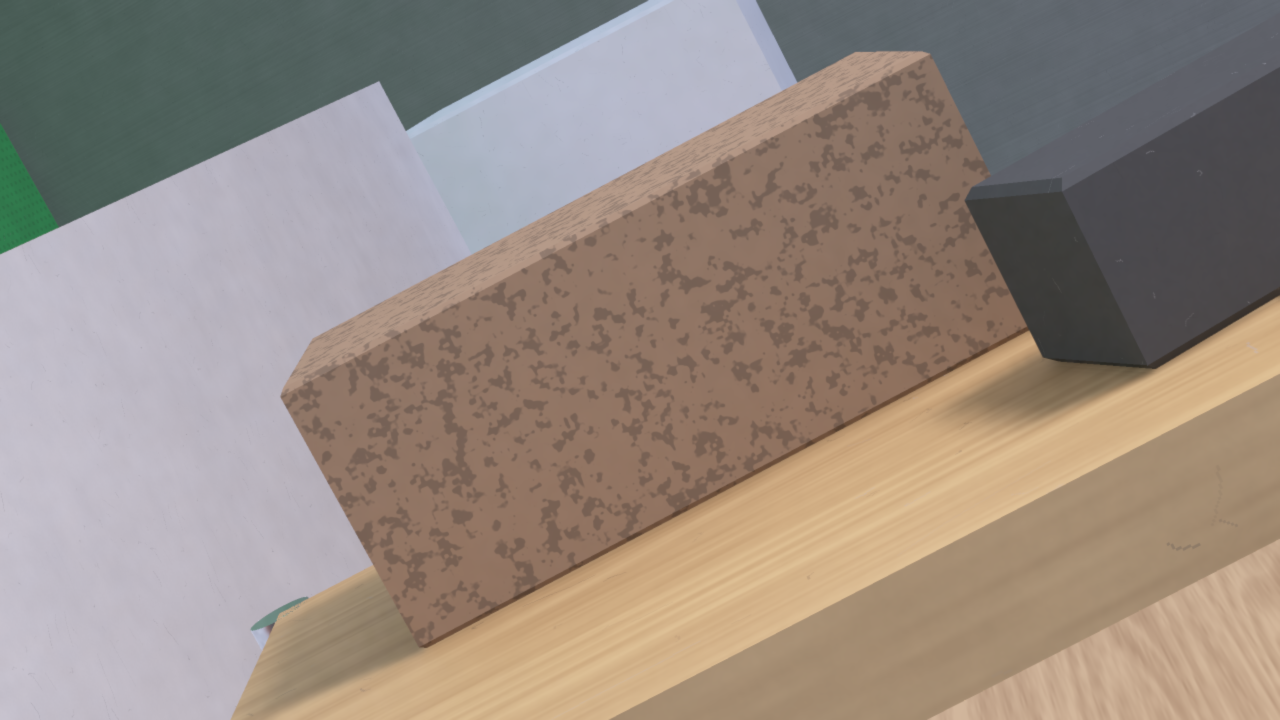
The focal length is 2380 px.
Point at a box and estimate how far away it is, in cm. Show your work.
Pixel: (656, 340)
Edge pixels: (342, 507), (986, 167)
Apparent span = sqrt((986 - 342)**2 + (507 - 167)**2) = 728 px
True span ~ 9.7 cm
Depth = focal length * true span / apparent span = 2380 * 9.7 / 728 = 31.7 cm
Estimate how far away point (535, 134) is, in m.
2.112
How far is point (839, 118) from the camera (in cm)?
31.4
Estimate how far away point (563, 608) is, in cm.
30.3
